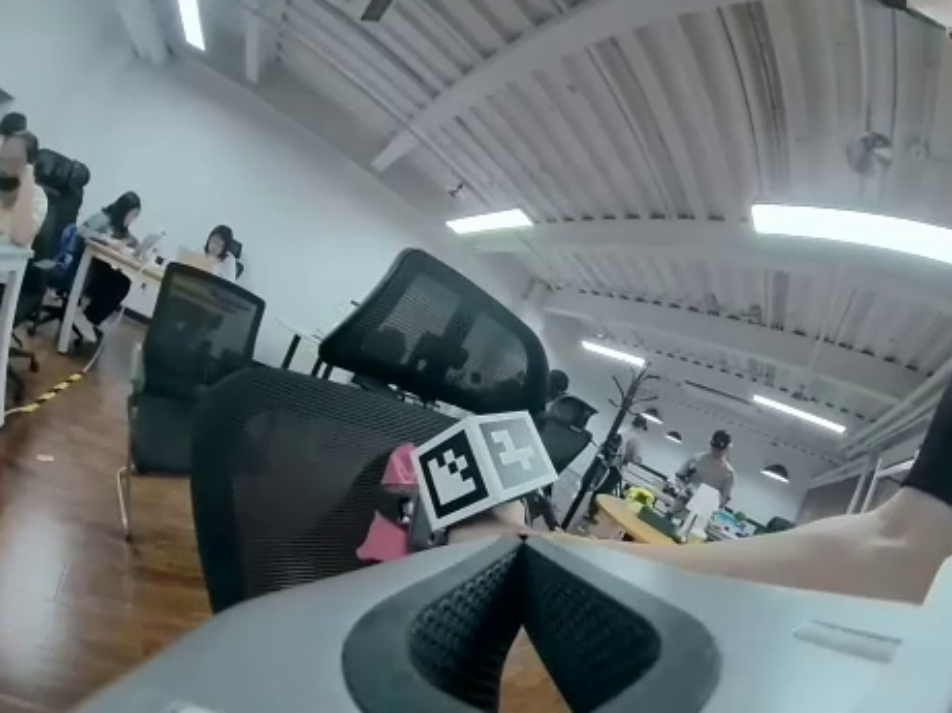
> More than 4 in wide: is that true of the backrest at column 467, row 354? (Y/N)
Y
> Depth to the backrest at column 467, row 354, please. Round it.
Roughly 44 cm.
